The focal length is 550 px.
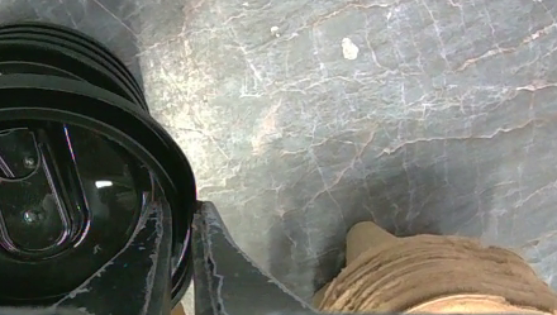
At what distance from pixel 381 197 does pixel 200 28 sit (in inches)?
5.08

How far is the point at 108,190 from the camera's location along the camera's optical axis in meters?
0.144

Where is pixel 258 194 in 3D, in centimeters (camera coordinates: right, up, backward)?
(-1.0, -1.8, -26.7)

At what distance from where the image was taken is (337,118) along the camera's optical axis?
25.6 centimetres

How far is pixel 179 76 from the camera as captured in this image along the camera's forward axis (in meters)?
0.226

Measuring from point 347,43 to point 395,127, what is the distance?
0.051 m

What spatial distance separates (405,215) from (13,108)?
224 mm

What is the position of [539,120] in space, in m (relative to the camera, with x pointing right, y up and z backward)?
(0.124, 0.018, -0.287)

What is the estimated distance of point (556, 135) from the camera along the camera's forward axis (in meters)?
0.295

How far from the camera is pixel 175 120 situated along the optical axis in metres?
0.236

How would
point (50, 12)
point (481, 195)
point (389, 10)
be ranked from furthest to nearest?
point (481, 195)
point (389, 10)
point (50, 12)

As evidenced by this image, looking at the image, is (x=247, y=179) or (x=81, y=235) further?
(x=247, y=179)

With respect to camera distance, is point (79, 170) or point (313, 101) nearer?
point (79, 170)

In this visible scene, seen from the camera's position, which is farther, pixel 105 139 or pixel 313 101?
pixel 313 101

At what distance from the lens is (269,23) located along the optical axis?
0.739 feet

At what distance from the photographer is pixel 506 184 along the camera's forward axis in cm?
30.3

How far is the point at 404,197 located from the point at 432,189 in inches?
0.57

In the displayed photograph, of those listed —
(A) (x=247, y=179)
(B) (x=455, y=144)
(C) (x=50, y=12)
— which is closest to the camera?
(C) (x=50, y=12)

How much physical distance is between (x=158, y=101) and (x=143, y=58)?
0.067 ft

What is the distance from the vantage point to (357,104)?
256mm

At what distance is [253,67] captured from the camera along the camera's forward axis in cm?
23.3

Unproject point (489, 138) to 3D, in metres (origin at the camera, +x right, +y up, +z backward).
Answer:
(0.100, 0.009, -0.285)
